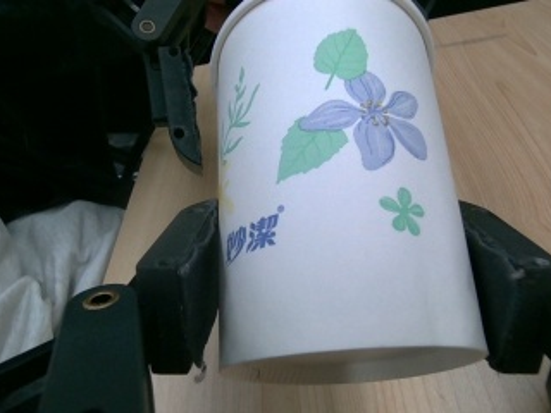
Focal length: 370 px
Question: Estimate how far from the lens the point at (x=470, y=81) is. Answer in cm. No need to be exact. Don't use digits.
Answer: Thirty-five centimetres.

Question: Estimate how far from the lens the point at (x=241, y=73) is. Answer in cm. No need to be exact. Don't use digits.
Answer: Nine centimetres.

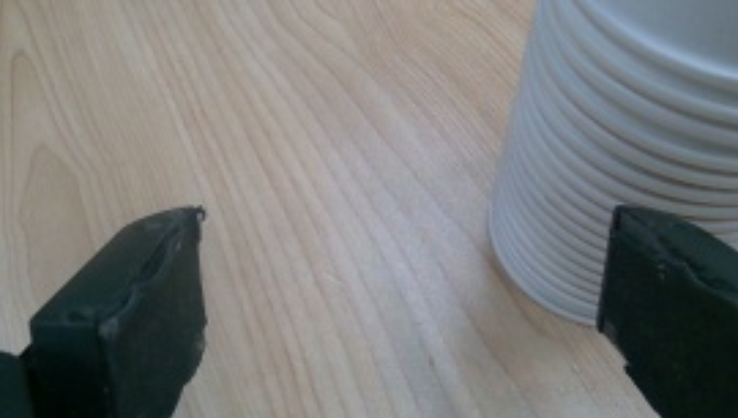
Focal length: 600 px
Question: Estimate how far from the lens the point at (x=457, y=392) is. Answer in cm. No need to be exact. Don't use digits.
Answer: Seventeen centimetres.

Question: Estimate how far from the lens the point at (x=170, y=359) is. Answer in cm. No need to be exact. Don't use digits.
Answer: Nine centimetres.

